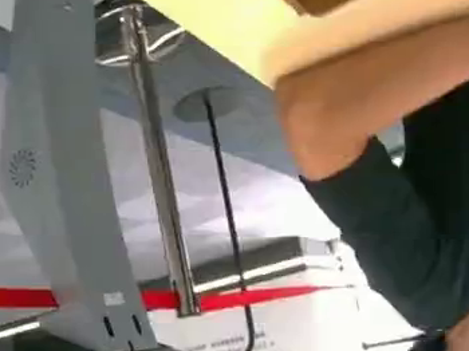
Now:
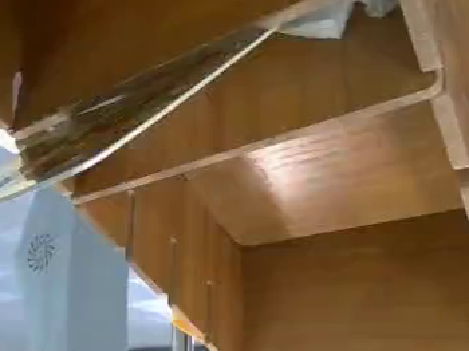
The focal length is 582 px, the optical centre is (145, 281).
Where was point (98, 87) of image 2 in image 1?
out of view
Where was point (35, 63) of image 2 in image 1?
out of view
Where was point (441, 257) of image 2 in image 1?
out of view
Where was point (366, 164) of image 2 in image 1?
out of view
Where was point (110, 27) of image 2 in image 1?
out of view
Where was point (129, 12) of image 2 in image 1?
out of view
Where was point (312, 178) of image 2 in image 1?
out of view
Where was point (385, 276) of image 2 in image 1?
out of view
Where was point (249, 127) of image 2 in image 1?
out of view
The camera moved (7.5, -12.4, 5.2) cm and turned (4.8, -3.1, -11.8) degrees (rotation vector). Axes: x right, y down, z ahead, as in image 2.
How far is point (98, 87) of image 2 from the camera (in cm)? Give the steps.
Match in image 1: out of view, so can't triangulate
Estimated depth ≈ 13.5 cm
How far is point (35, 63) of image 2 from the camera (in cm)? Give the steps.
Match in image 1: out of view, so can't triangulate
Estimated depth ≈ 15.2 cm
